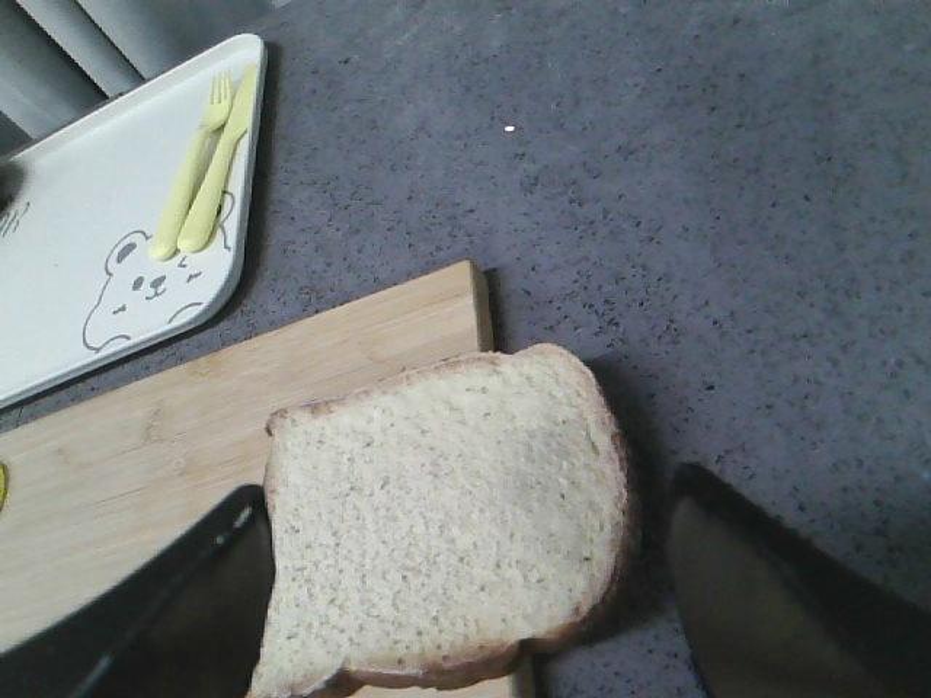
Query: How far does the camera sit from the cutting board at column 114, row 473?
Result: From the look of it, the cutting board at column 114, row 473 is 0.344 metres from the camera.
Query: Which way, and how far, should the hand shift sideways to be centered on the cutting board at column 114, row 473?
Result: The side offset from the fingertips to the cutting board at column 114, row 473 works out to 0.170 metres left.
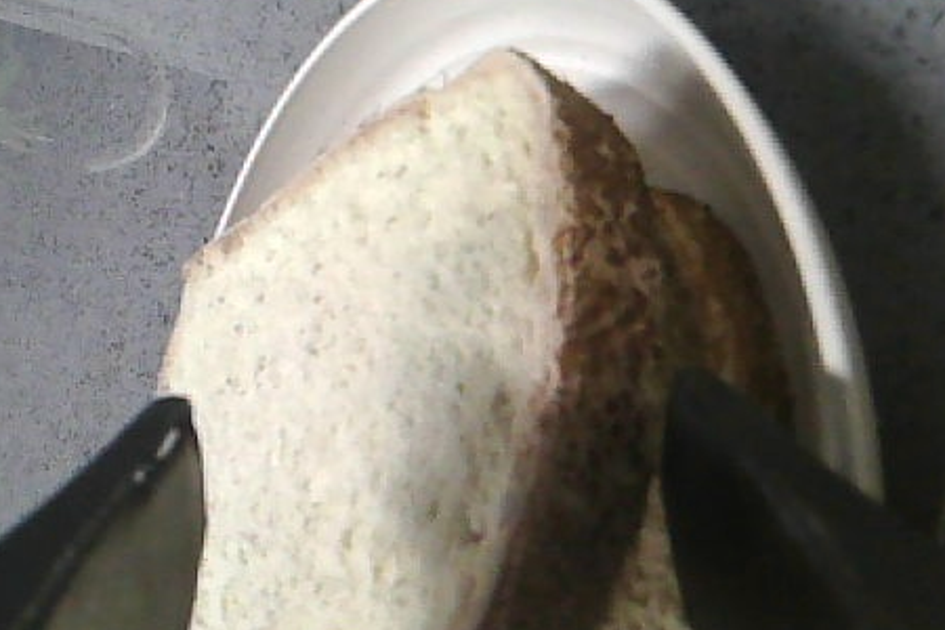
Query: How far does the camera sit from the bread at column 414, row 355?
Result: From the look of it, the bread at column 414, row 355 is 0.148 metres from the camera.
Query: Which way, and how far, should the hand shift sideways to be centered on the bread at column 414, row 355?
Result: The side offset from the fingertips to the bread at column 414, row 355 works out to 0.004 metres left.
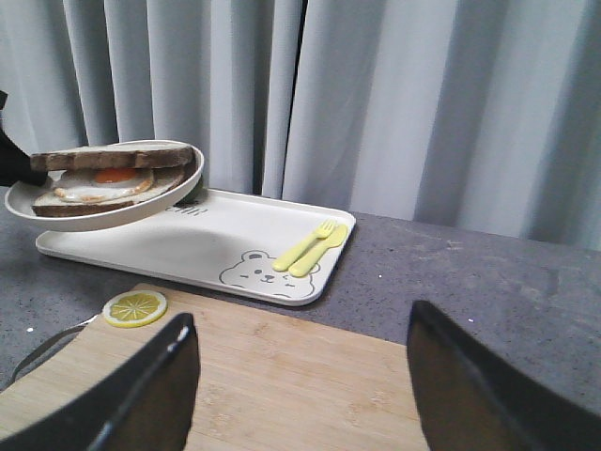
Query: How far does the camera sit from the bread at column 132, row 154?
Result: From the look of it, the bread at column 132, row 154 is 0.443 metres from the camera.
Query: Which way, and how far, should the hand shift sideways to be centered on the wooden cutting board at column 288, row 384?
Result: The side offset from the fingertips to the wooden cutting board at column 288, row 384 works out to 0.012 metres left.
